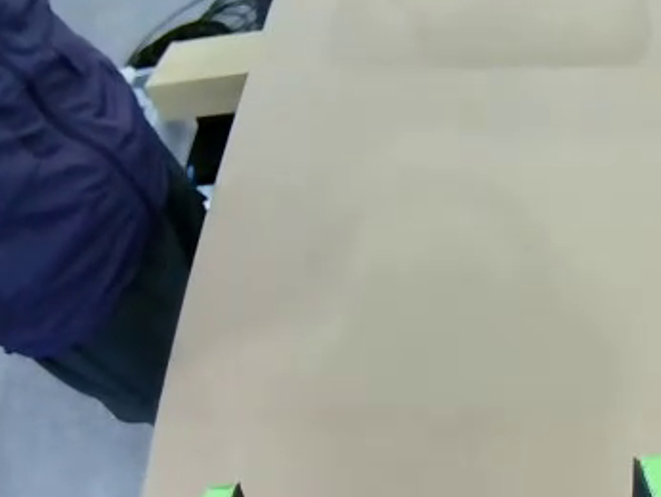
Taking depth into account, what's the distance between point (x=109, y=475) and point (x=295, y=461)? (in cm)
131.8
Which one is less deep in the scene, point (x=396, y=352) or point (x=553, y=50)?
point (x=396, y=352)
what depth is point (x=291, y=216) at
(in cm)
62.9
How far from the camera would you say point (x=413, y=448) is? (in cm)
49.5
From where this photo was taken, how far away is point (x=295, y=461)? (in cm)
51.4
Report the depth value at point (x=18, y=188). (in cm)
58.7
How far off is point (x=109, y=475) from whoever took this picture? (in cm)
164.5
